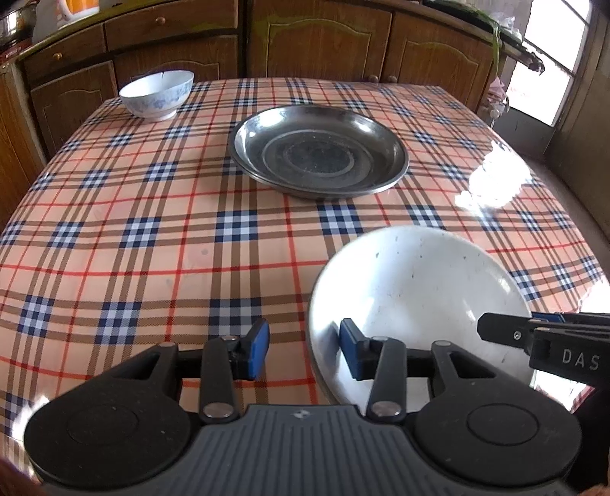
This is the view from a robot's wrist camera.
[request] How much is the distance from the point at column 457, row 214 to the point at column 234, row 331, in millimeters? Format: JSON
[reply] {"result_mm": 279}
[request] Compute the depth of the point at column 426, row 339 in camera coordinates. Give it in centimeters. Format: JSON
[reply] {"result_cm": 17.9}
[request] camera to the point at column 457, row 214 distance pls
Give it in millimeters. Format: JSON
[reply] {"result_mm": 305}
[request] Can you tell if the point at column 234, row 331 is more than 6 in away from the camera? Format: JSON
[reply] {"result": true}
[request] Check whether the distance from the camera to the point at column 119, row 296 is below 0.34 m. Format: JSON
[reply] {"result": true}
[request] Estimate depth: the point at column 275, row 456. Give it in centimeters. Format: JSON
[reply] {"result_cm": 4.6}
